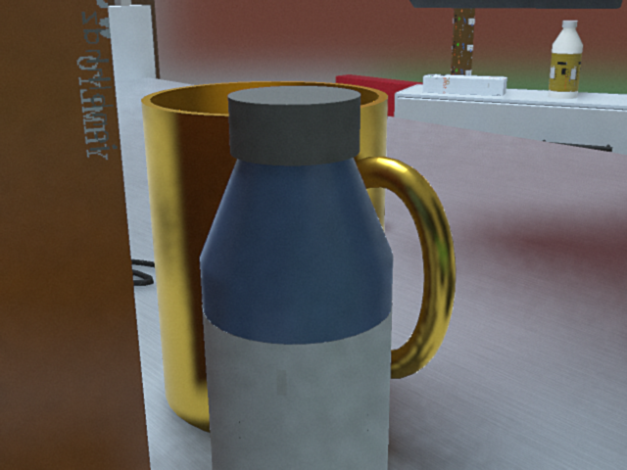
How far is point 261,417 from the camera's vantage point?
0.550ft

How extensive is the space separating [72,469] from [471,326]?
204 millimetres

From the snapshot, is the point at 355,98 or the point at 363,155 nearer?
the point at 355,98

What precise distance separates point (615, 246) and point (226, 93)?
270 millimetres

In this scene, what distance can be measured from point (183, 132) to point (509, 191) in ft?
1.262

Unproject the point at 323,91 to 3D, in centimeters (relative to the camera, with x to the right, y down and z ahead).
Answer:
(0.2, -3.3, 17.0)

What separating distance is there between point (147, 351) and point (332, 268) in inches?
7.17

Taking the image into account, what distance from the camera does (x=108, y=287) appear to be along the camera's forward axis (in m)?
0.175

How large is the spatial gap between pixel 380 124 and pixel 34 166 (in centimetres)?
12.0

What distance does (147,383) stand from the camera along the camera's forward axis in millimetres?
292

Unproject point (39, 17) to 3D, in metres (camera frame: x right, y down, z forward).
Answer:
(-0.057, -0.045, 0.152)

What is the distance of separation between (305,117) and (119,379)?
8.3cm

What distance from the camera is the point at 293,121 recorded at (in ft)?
0.502

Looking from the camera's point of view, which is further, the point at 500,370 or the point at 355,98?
the point at 500,370

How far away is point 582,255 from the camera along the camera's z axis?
0.427m

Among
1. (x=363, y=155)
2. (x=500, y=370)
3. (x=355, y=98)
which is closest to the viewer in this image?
(x=355, y=98)

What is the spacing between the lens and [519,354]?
1.024 ft

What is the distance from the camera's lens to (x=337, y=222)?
0.160m

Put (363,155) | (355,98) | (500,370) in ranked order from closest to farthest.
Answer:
(355,98)
(363,155)
(500,370)

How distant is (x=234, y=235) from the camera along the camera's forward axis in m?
0.162

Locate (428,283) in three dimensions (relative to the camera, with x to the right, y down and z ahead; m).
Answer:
(0.035, 0.015, 0.224)

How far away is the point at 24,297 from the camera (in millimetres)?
168
